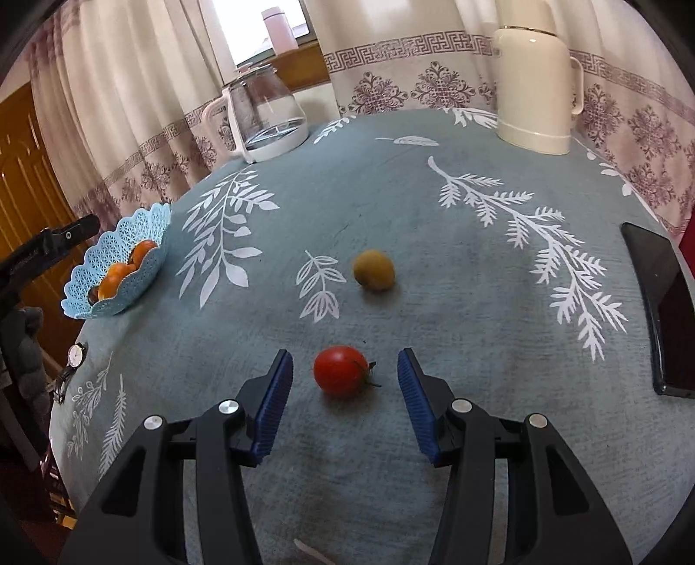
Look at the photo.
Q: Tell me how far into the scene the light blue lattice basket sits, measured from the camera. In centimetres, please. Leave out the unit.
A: 33.1
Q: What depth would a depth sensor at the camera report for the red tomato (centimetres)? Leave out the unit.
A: 12.3
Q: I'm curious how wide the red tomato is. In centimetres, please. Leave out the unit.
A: 2.7
